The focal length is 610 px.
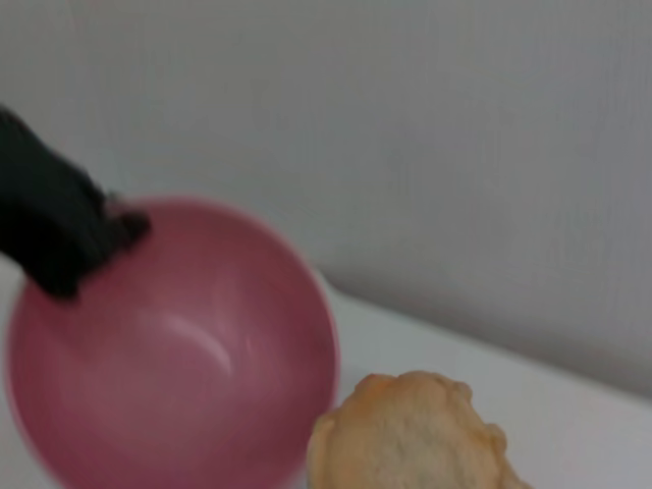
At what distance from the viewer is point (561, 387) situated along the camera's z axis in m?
0.453

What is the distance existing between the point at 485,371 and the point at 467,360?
16 mm

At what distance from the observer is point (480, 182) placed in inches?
16.78

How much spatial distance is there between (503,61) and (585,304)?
0.601 feet

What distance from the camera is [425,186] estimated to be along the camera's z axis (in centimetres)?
45.2

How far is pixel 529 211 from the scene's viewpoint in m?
0.419

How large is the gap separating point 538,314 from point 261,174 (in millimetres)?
252

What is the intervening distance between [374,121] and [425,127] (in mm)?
39

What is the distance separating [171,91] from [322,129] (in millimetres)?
146

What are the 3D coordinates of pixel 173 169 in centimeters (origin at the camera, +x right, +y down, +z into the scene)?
(-15.0, -7.2, 58.3)

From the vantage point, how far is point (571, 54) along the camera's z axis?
0.349 m

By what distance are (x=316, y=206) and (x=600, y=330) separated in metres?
0.238

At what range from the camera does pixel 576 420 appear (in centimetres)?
43.2

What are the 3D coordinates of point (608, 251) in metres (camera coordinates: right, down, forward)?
(0.179, 0.003, 0.405)

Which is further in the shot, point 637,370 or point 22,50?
point 22,50

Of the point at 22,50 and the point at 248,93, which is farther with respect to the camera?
the point at 22,50

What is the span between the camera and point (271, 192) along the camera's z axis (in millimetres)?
535

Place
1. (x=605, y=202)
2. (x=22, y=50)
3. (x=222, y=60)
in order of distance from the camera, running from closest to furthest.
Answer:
(x=605, y=202) < (x=222, y=60) < (x=22, y=50)

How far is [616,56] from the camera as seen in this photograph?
0.335 meters

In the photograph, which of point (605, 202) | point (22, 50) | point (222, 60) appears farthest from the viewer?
point (22, 50)

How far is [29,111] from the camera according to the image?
64.0 centimetres

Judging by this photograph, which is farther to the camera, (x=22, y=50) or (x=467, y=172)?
(x=22, y=50)

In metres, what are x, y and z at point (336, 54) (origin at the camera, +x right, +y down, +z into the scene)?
(0.003, -0.132, 0.426)
